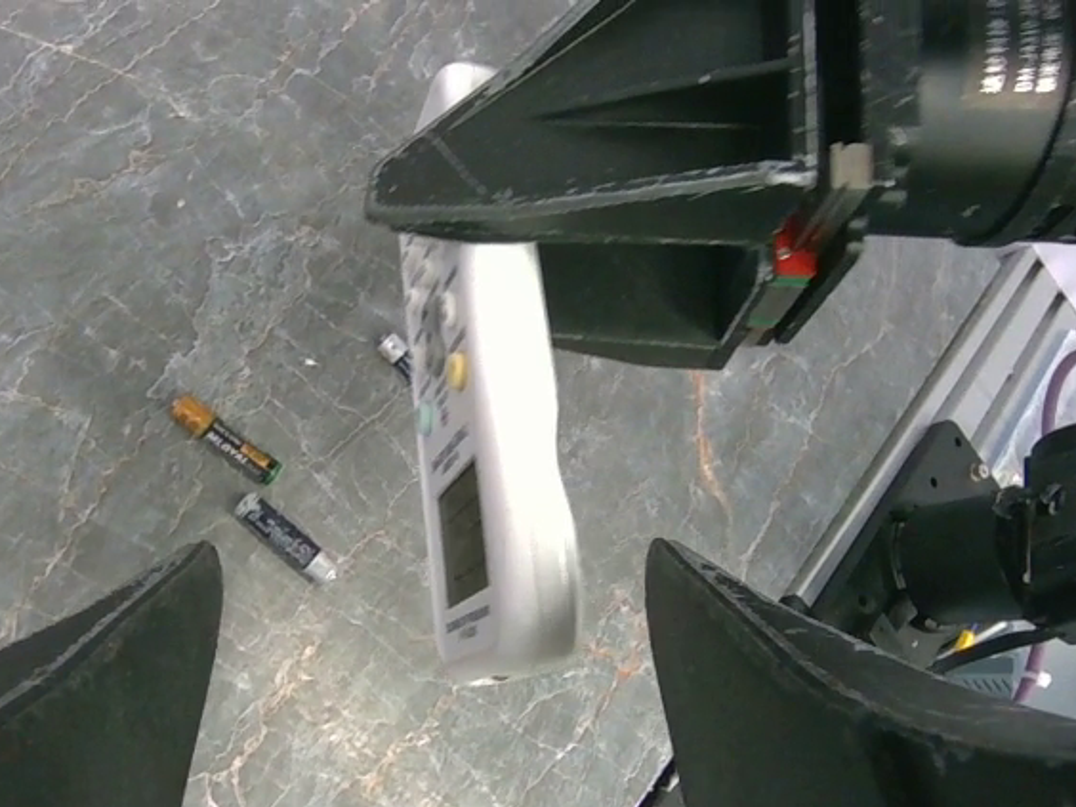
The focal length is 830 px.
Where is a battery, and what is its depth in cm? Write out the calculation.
Position in the image: (264, 519)
Endpoints: (243, 500), (332, 581)
Span in pixels = √((332 - 243)² + (581 - 500)²) = 120 px
Physical span ≈ 4.3 cm
Depth = focal length × physical span / span in pixels = 830 × 4.3 / 120 = 29.7 cm
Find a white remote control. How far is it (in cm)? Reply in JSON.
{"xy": [504, 567], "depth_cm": 14.1}
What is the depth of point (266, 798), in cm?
27.3
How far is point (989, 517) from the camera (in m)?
0.382
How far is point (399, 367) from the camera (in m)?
0.333
